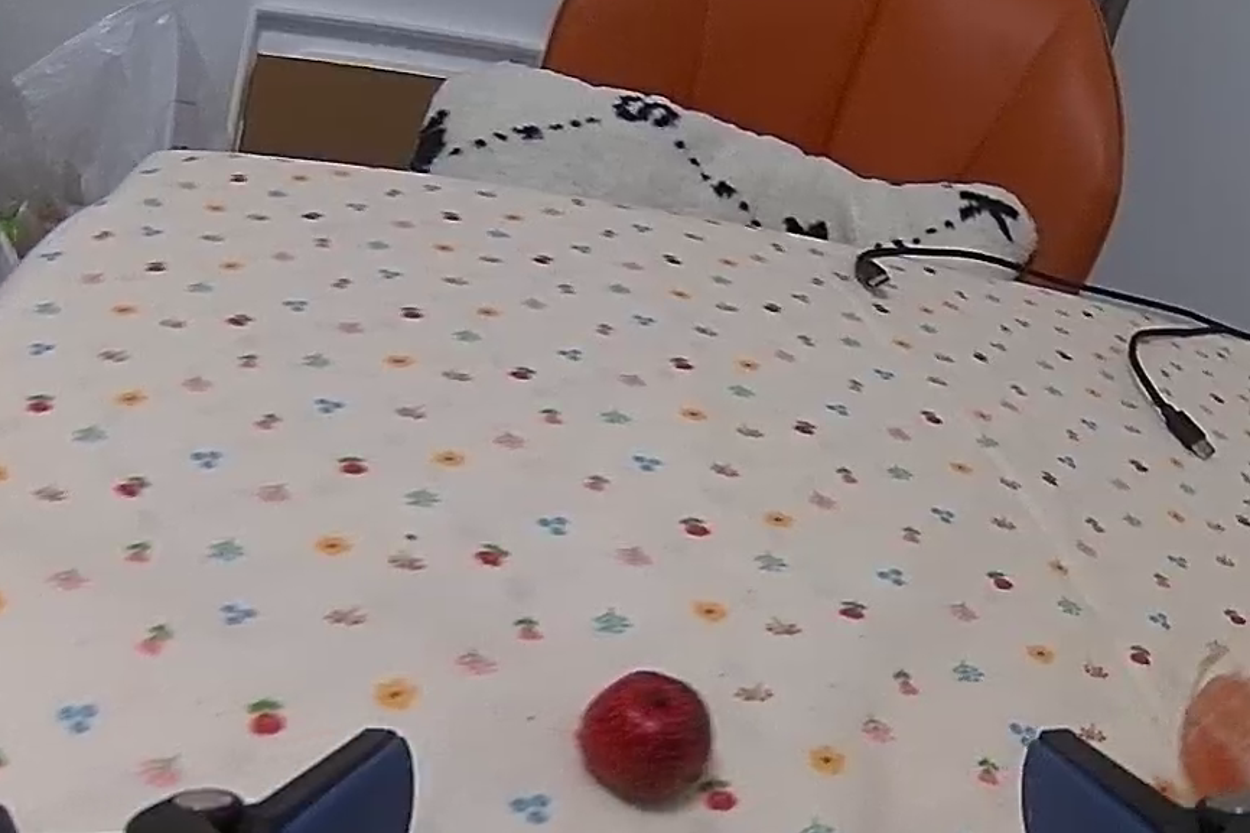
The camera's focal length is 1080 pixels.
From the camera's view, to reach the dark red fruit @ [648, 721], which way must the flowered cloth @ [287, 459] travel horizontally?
right
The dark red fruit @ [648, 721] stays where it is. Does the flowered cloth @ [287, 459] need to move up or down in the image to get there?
down
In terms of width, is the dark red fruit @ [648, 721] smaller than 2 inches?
Yes.
